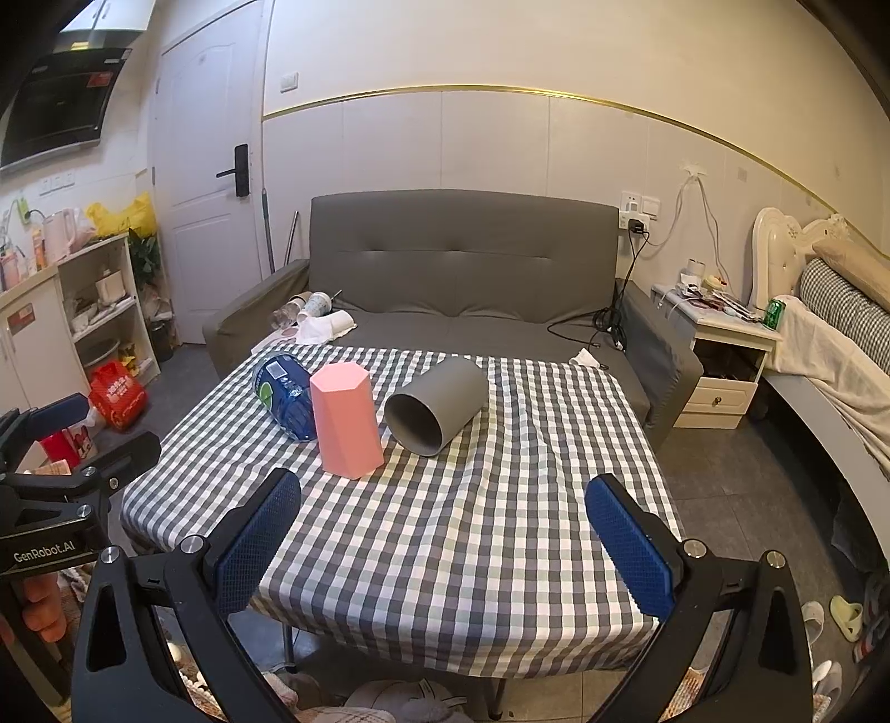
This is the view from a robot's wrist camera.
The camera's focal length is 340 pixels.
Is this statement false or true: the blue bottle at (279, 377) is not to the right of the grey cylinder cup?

true

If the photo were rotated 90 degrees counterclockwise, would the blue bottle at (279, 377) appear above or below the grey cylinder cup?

below

